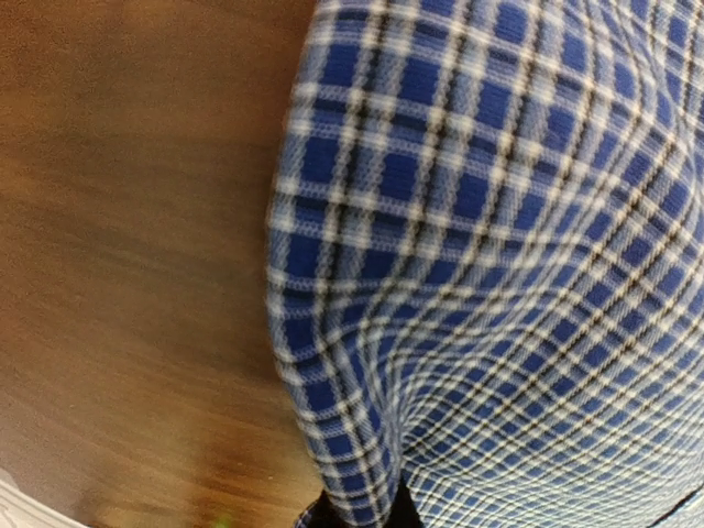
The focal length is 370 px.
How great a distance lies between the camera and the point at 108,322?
0.09 metres

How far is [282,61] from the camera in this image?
6.6 cm

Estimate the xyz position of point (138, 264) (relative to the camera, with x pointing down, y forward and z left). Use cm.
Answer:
(-0.3, 8.5, 5.8)

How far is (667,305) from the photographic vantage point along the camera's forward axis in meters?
0.07

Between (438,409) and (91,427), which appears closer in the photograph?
(438,409)

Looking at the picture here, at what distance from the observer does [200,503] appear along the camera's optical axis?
0.436ft

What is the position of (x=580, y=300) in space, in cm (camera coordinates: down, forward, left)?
(0.6, 7.3, -4.9)

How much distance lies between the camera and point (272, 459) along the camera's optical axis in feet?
0.38

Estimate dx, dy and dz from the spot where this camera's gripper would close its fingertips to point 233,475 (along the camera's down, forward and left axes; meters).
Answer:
(0.024, 0.028, 0.050)

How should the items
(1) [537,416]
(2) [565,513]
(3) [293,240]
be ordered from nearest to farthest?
(3) [293,240], (1) [537,416], (2) [565,513]

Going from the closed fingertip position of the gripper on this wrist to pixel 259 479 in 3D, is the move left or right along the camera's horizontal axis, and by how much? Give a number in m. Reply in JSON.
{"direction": "left", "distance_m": 0.040}

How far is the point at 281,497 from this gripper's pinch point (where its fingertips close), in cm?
6.0

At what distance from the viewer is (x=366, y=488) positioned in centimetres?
6.4

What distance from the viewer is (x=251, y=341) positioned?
0.310 ft

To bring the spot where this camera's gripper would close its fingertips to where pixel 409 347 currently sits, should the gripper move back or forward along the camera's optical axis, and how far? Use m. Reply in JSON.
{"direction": "back", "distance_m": 0.019}

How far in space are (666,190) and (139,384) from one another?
6.03 inches

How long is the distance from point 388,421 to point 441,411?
0.03 m

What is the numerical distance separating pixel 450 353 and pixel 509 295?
0.75 inches

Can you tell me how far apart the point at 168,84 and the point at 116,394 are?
0.10m

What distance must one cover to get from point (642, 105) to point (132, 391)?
15.9cm

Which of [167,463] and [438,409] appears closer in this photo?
[438,409]

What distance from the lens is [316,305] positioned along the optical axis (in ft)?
0.21

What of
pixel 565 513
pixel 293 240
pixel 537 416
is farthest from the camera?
pixel 565 513

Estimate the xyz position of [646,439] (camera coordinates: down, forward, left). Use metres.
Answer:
(0.050, 0.082, -0.087)

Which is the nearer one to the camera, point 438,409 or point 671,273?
point 671,273

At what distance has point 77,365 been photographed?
3.94 inches
